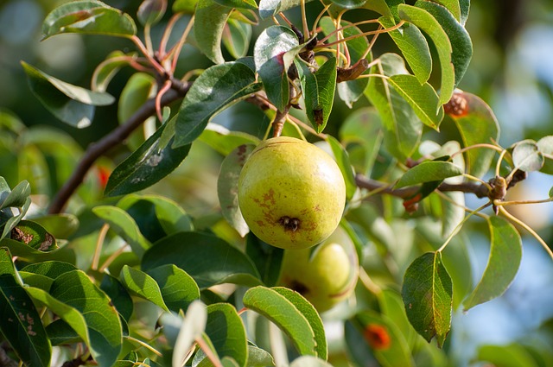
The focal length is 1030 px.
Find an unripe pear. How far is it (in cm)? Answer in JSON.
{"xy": [291, 193], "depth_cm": 51.7}
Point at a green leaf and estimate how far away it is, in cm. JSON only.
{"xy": [202, 259], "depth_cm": 60.1}
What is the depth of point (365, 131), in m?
0.77
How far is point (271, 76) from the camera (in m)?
0.51
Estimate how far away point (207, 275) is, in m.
0.59
